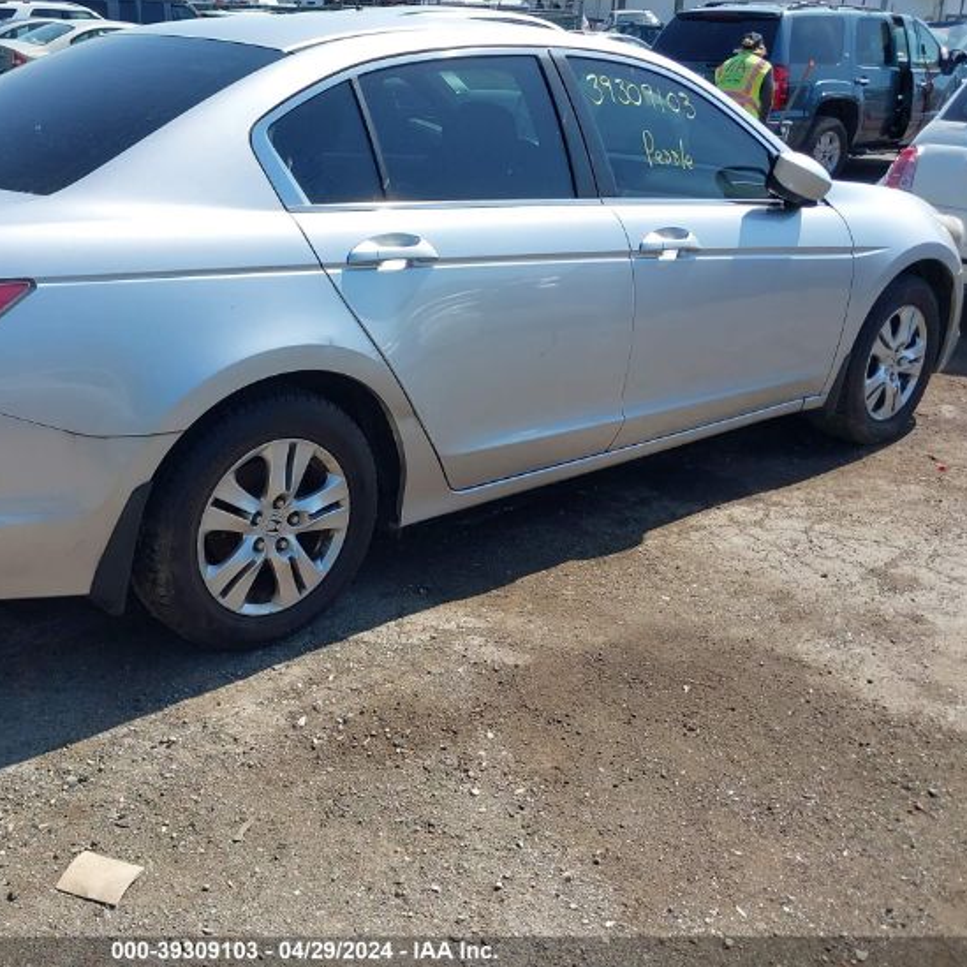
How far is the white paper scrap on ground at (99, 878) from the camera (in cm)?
272.3
